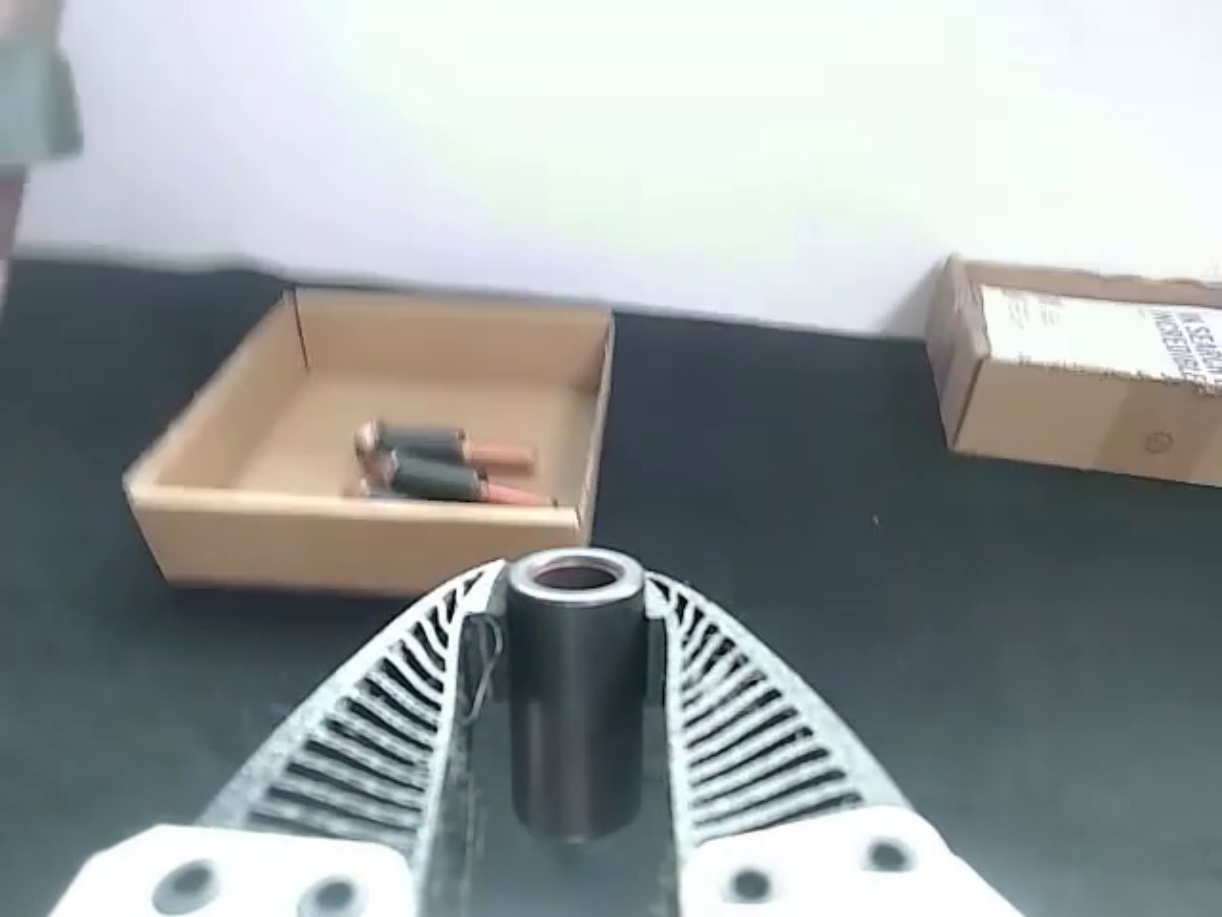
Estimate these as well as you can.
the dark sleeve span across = 0.020 m
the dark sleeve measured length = 0.042 m
